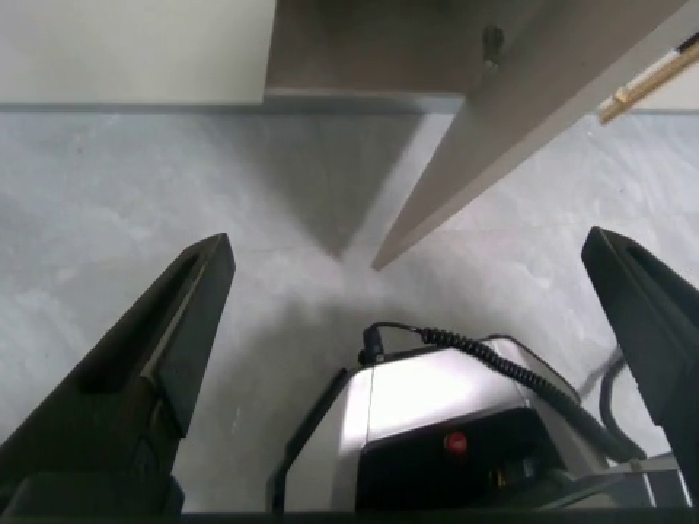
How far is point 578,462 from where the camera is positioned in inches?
24.96

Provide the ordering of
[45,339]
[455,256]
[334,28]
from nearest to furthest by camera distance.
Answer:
[45,339], [334,28], [455,256]

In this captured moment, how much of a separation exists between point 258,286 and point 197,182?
0.21m

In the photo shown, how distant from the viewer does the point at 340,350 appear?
32.62 inches

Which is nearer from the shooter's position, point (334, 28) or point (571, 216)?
point (334, 28)

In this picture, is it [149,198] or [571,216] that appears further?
[571,216]

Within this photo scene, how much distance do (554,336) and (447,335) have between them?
1.459 feet

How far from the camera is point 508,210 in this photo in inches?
38.98

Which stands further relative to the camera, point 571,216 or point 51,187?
point 571,216

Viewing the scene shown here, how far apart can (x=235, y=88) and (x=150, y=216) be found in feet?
0.82

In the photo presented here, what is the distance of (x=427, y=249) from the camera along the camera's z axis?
91.5cm

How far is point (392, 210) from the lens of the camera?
0.91 meters

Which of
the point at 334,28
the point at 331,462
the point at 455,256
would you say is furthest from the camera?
the point at 455,256

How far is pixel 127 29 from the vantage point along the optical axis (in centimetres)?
58.1

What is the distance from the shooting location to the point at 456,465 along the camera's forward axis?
587 millimetres

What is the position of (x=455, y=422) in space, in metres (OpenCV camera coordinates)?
(0.135, 0.207, 0.598)

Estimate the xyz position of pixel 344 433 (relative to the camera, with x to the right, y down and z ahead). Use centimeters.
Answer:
(-0.6, 20.5, 56.2)

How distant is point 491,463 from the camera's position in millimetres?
605

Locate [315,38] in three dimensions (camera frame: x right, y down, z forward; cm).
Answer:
(-5.8, -37.6, 80.7)

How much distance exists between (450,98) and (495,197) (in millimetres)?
241

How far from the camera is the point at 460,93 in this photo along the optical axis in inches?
33.58

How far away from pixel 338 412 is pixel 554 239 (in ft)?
2.20

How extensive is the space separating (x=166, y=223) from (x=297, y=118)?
30.9 cm
